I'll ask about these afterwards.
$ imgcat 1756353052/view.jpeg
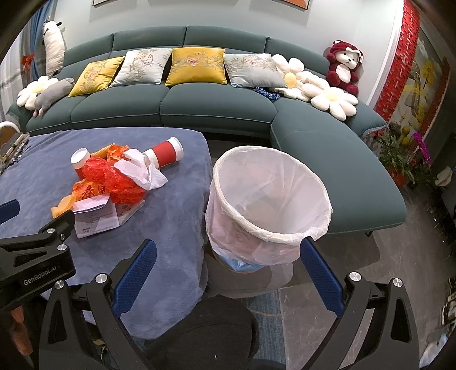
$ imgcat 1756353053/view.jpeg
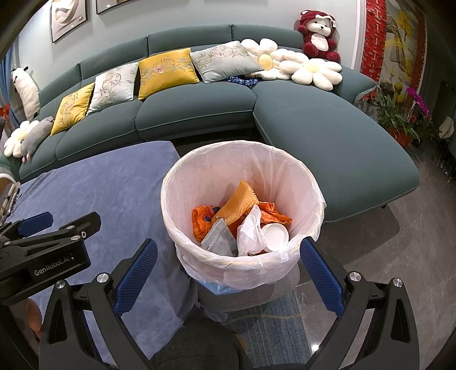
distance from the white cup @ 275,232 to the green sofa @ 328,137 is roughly 500 mm
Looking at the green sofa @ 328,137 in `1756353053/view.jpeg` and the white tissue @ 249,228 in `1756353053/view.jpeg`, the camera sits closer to the white tissue.
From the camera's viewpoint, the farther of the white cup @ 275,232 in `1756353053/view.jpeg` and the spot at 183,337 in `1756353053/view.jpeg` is the white cup @ 275,232 in `1756353053/view.jpeg`.
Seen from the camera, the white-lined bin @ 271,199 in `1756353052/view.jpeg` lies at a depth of 479 mm.
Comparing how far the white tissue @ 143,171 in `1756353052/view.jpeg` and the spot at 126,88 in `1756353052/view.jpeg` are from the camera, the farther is the spot at 126,88 in `1756353052/view.jpeg`.
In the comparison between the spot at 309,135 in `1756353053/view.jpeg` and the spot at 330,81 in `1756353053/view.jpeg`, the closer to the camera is the spot at 309,135 in `1756353053/view.jpeg`.
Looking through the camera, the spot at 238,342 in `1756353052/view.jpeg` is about 190 mm away.
